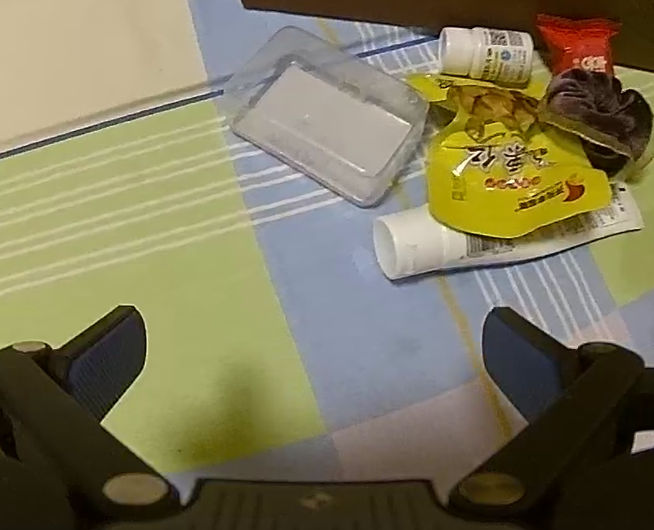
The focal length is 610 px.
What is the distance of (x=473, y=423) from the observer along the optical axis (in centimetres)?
25.0

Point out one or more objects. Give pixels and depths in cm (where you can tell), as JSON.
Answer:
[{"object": "clear plastic tray", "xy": [325, 123]}, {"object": "red snack packet", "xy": [577, 44], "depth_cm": 28.3}, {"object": "yellow pouch", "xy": [509, 181], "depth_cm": 26.2}, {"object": "dark purple scrunchie", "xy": [599, 119], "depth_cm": 24.4}, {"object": "white pill bottle", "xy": [484, 53], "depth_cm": 28.8}, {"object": "white tube", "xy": [460, 240], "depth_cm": 25.1}]

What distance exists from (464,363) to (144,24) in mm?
242

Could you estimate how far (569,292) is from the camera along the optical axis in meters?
0.271

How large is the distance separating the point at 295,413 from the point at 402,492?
0.625ft

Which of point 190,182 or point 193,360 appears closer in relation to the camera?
point 193,360

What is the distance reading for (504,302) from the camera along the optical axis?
0.268m

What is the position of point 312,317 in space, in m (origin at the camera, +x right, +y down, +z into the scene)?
(-0.006, 0.023, 0.263)

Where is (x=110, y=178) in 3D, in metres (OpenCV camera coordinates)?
(-0.105, -0.040, 0.279)

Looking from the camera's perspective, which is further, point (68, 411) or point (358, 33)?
point (358, 33)

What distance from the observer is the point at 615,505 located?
0.184 feet

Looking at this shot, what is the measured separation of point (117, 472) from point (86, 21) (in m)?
0.308

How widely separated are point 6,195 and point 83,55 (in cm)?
8.9

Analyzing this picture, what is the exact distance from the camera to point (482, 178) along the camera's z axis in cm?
26.3

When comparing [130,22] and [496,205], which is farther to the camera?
[130,22]

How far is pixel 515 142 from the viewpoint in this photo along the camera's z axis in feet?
0.844

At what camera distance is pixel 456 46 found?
0.946 feet

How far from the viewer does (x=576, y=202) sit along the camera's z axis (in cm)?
23.8
